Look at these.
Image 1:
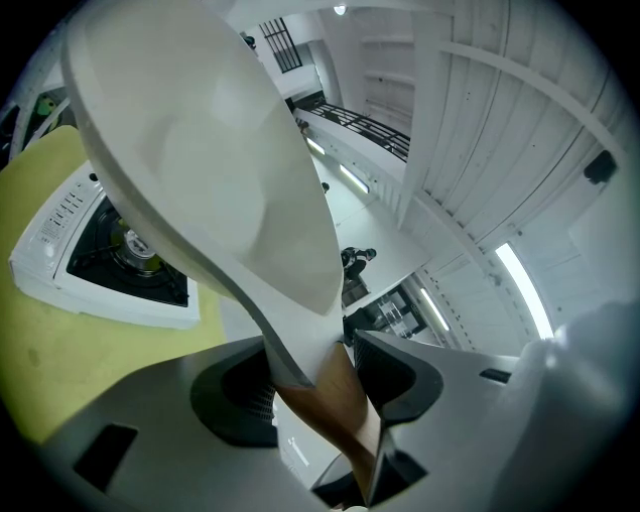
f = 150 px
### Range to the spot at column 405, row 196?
roughly 2.33 m

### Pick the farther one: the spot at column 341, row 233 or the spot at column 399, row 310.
the spot at column 399, row 310

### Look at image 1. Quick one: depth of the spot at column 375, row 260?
roughly 3.26 m

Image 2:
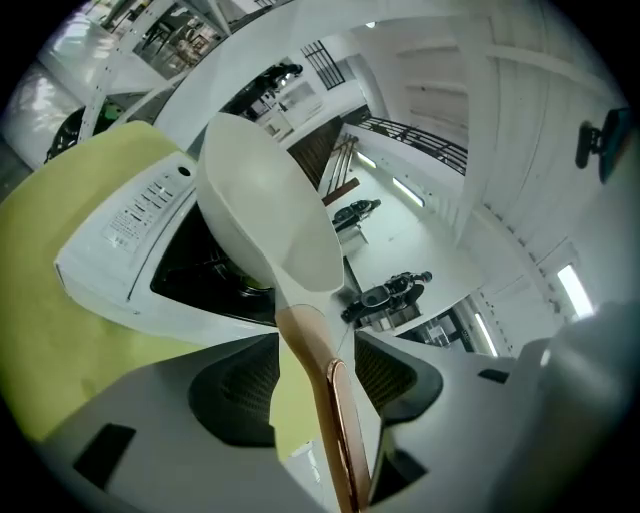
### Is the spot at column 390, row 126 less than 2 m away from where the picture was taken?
no

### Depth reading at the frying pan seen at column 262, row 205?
roughly 0.29 m

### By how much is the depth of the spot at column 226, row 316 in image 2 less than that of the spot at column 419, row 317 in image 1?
4.28 m

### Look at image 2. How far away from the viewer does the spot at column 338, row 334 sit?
roughly 2.17 m

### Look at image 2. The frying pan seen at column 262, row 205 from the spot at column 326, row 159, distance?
roughly 4.59 m

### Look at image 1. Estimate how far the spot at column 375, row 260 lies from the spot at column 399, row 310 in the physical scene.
roughly 2.76 m

